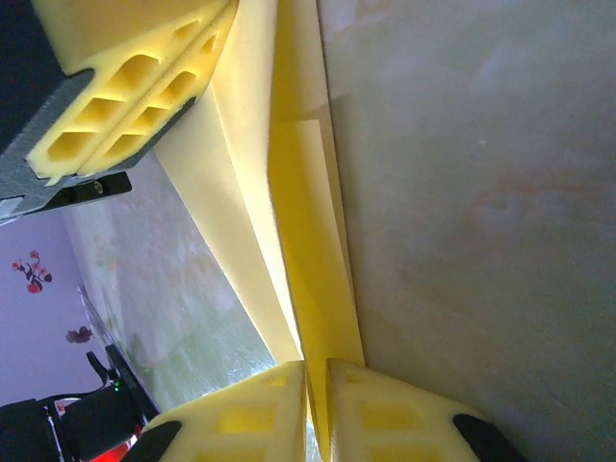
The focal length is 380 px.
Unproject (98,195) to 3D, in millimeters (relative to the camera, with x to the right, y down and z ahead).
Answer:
(-75, -13, 132)

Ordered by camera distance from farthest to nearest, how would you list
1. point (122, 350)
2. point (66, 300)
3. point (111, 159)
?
point (66, 300), point (122, 350), point (111, 159)

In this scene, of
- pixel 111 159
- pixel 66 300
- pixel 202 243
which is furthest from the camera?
pixel 66 300

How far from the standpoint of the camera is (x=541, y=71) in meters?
0.04

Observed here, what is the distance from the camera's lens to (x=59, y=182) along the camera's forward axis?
0.09 meters

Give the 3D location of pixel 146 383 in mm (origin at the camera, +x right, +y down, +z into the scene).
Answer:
(-156, 145, 354)

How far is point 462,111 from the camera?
0.05 metres

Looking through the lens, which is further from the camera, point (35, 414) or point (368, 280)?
point (35, 414)

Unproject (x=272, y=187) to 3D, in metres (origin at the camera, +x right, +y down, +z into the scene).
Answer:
(-0.009, -0.011, 0.090)

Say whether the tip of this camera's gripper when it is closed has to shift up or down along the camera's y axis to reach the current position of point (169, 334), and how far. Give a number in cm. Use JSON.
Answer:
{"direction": "down", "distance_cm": 2.6}

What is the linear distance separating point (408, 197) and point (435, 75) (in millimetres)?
20

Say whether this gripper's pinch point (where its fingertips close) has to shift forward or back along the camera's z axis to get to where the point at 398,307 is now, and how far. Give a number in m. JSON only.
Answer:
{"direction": "back", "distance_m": 0.019}

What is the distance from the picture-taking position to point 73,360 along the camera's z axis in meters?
0.67

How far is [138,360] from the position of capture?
0.36 m

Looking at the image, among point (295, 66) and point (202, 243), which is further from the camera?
point (202, 243)

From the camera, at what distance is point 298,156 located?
81mm

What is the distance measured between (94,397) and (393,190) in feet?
1.45

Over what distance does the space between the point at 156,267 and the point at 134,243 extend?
0.04m

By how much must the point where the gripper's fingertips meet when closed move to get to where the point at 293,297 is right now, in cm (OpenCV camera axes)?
(-0.6, -2.0, 0.2)

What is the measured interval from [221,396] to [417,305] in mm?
42

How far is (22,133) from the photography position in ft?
0.22

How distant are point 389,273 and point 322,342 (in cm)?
2.9

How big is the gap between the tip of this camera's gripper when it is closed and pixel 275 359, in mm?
32

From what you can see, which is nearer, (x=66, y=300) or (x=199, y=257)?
(x=199, y=257)

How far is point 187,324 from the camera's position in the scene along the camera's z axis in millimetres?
193

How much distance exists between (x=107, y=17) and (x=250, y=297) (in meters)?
0.08

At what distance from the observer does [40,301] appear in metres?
0.61
